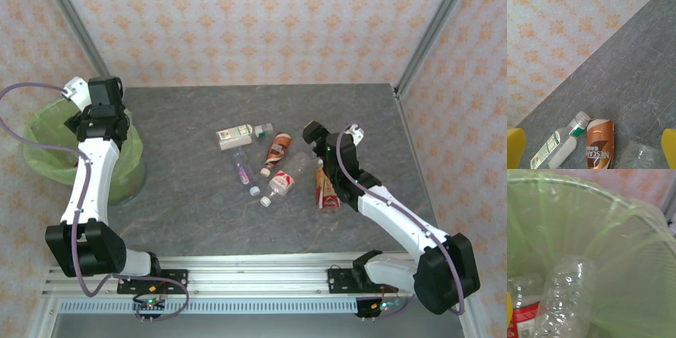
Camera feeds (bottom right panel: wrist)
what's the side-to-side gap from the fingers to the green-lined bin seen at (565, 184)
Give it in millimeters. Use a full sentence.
Measured sideways from the fingers, the position of the green-lined bin seen at (565, 184) is 34 mm to the left.
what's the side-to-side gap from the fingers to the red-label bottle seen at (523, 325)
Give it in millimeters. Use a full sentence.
Measured sideways from the fingers, the position of the red-label bottle seen at (523, 325) is 95 mm to the left.
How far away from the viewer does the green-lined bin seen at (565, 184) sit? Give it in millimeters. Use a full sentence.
The green-lined bin seen at (565, 184) sits 190 mm from the camera.
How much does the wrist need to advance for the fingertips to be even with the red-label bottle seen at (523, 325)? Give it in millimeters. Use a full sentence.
In the gripper's forward direction, the gap from the tips to the red-label bottle seen at (523, 325) measures 94 mm.
